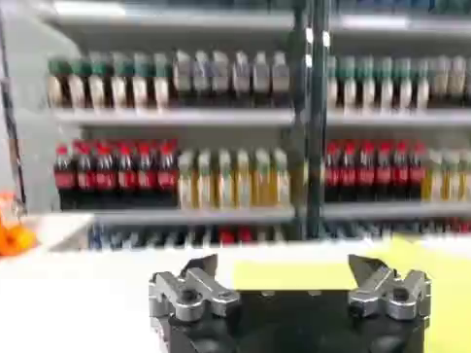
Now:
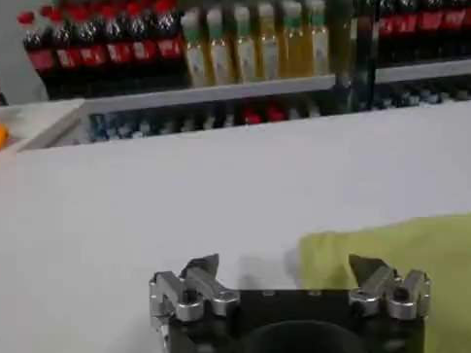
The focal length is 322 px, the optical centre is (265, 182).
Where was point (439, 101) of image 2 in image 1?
[380, 235]
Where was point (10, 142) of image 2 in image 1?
[35, 245]
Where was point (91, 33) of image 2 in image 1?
[108, 163]
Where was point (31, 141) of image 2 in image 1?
[52, 245]
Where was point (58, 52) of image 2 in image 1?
[79, 176]
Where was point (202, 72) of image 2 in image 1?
[189, 199]
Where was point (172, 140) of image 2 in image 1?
[157, 254]
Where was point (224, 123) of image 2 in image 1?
[202, 240]
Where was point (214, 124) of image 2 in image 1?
[193, 241]
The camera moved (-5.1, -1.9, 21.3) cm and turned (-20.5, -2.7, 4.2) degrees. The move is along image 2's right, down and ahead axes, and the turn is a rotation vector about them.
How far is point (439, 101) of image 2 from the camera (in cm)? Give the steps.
Match in image 1: (380, 235)
Lens distortion: small
Corrected for the turn = (380, 235) rotated by (20.5, 2.7, -4.2) degrees = (398, 109)
Disparity in x = 398 - 439 = -41 px
Pixels from centre = 398 - 265 = 133 px
Depth = (focal length * move right - pixels from centre * move ahead) / disparity = (322 * (-5.1) - 133 * 21.3) / (-41) = (-1642.2 - 2832.9) / (-41) = -4475.1 / (-41) = 109.1 cm
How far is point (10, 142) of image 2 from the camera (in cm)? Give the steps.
Match in image 1: (35, 245)
Lens distortion: small
Corrected for the turn = (35, 245) rotated by (20.5, 2.7, -4.2) degrees = (61, 144)
Disparity in x = 61 - 10 = 51 px
Pixels from centre = 61 - 265 = -204 px
Depth = (focal length * move right - pixels from centre * move ahead) / disparity = (322 * (-5.1) - (-204) * 21.3) / 51 = (-1642.2 - (-4345.2)) / 51 = 2703 / 51 = 53.0 cm
